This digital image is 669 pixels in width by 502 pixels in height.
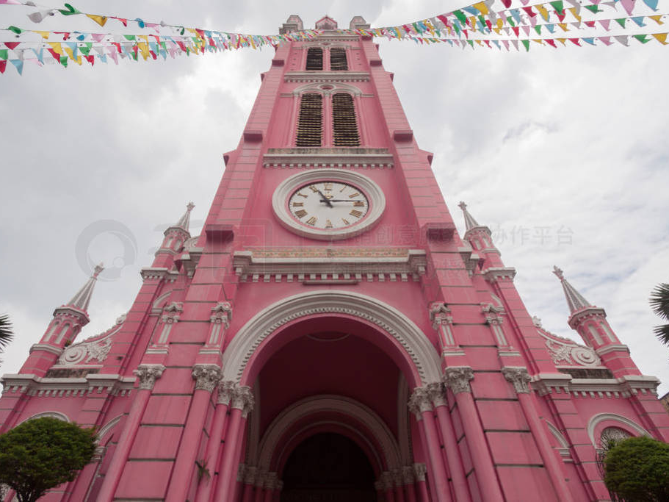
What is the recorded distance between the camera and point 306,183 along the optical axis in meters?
12.9

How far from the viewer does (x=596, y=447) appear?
1167cm

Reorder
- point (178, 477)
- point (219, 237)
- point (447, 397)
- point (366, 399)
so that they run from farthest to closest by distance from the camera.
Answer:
point (366, 399) > point (219, 237) > point (447, 397) > point (178, 477)

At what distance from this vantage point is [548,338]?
14615 mm

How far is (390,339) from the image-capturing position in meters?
8.71

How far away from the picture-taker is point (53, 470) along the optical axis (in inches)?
264

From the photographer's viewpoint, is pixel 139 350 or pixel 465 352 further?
pixel 139 350

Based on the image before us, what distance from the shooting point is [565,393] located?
482 inches

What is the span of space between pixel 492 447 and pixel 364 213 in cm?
725

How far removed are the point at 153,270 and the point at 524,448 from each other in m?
13.6

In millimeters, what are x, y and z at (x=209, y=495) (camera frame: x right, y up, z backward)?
(-2130, -4160, -6426)

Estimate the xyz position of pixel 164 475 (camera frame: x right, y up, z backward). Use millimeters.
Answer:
(-2780, -3663, -6159)

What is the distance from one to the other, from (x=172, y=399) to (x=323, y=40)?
23.2 m

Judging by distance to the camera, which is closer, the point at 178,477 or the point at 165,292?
the point at 178,477

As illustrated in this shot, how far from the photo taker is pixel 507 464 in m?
6.40

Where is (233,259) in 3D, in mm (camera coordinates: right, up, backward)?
(-2594, -224, -9649)

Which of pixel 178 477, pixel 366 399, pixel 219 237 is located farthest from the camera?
pixel 366 399

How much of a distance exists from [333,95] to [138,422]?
52.3ft

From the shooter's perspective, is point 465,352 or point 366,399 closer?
point 465,352

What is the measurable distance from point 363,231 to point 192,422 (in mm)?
6680

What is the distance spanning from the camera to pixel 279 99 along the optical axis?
57.8 ft

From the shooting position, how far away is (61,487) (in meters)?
9.79

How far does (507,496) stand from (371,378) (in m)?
6.09
